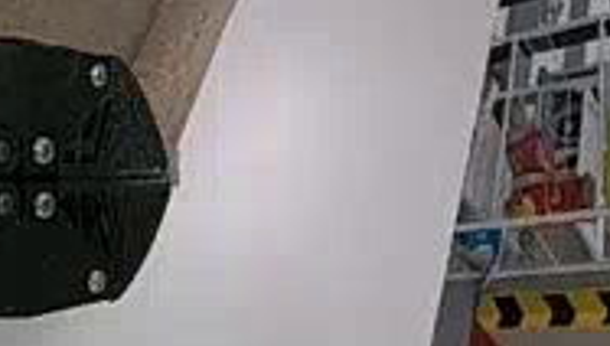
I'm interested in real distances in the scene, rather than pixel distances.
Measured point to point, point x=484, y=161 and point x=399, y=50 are 1848 millimeters apart.
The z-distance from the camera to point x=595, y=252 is 2209 millimeters.
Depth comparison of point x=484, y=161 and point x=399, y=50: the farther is point x=484, y=161.
